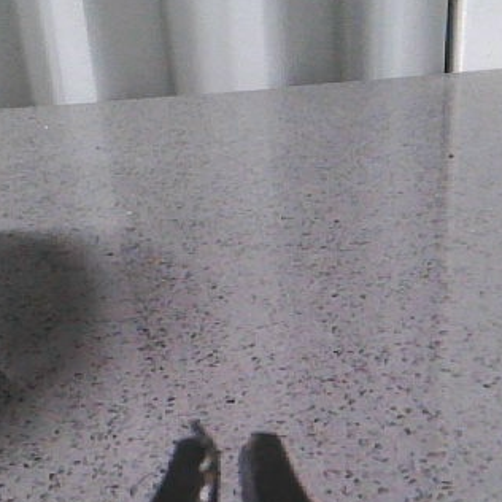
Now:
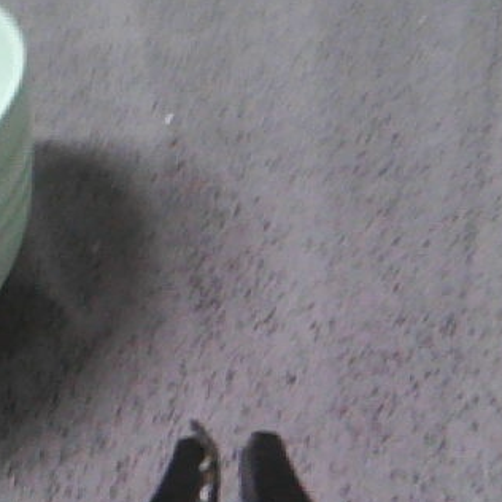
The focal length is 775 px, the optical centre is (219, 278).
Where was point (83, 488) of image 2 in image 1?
[13, 496]
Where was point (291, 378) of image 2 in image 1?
[231, 399]
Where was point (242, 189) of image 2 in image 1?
[193, 261]
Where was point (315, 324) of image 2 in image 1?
[256, 357]
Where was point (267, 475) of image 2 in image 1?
on the gripper
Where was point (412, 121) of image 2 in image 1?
[352, 210]
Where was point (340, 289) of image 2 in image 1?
[281, 331]
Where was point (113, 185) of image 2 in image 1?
[71, 261]
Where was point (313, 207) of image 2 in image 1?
[259, 272]
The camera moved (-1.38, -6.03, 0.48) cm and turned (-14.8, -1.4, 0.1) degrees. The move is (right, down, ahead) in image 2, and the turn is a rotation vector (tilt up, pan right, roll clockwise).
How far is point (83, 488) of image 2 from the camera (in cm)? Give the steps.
In image 1: (13, 496)
Lens distortion: small
With the camera's turn undone = (13, 496) rotated by (14.8, 1.4, -0.1) degrees = (41, 290)
Parallax in y = 290 - 488 = -198 px
Pixels from centre = 290 - 278 = 12 px
Depth = (focal length * move down - pixels from centre * move ahead) / parallax = (775 * (-6.03) - 12 * 0.48) / (-198) = (-4673.25 - 5.76) / (-198) = -4679.01 / (-198) = 23.6 cm
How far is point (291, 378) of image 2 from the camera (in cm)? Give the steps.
In image 1: (231, 399)
Lens distortion: small
With the camera's turn undone = (231, 399) rotated by (14.8, 1.4, -0.1) degrees = (250, 198)
Parallax in y = 198 - 378 = -180 px
Pixels from centre = 198 - 278 = -80 px
Depth = (focal length * move down - pixels from centre * move ahead) / parallax = (775 * (-6.03) - (-80) * 0.48) / (-180) = (-4673.25 - (-38.4)) / (-180) = -4634.85 / (-180) = 25.7 cm
